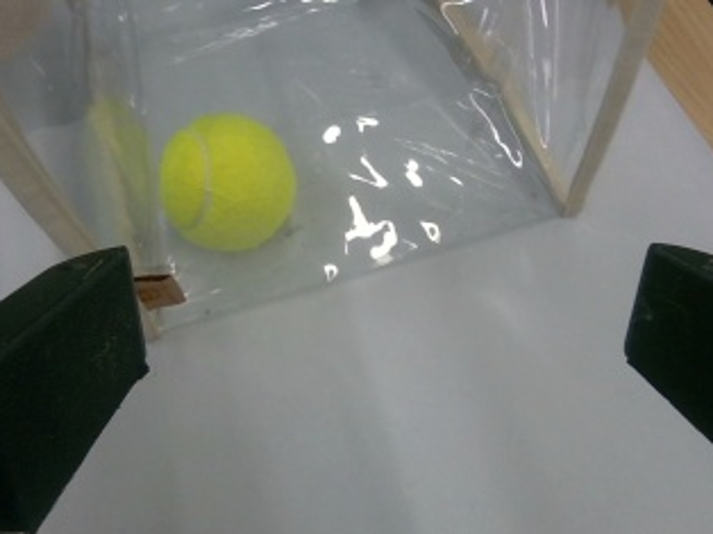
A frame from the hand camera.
is the ball thinner than 9.6 cm across
Reply YES or NO. YES.
how far away is the ball from the camera in this shot
Measure in centimeters. Number only. 22.1
